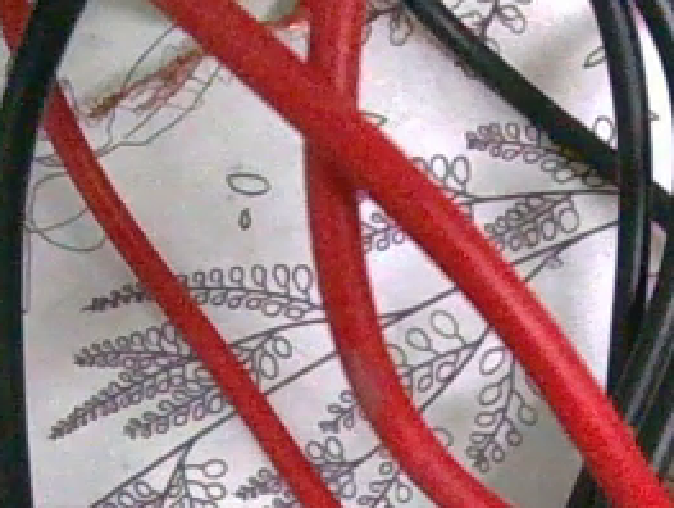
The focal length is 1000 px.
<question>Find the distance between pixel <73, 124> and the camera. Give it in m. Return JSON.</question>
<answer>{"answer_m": 0.112}</answer>
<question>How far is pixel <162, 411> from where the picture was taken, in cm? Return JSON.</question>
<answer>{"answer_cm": 10.4}</answer>
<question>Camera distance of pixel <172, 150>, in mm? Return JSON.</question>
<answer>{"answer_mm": 112}</answer>
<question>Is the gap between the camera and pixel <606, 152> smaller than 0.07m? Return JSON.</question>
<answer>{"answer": false}</answer>
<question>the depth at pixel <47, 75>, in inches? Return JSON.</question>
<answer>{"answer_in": 3.6}</answer>
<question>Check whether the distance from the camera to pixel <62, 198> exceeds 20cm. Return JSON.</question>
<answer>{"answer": false}</answer>
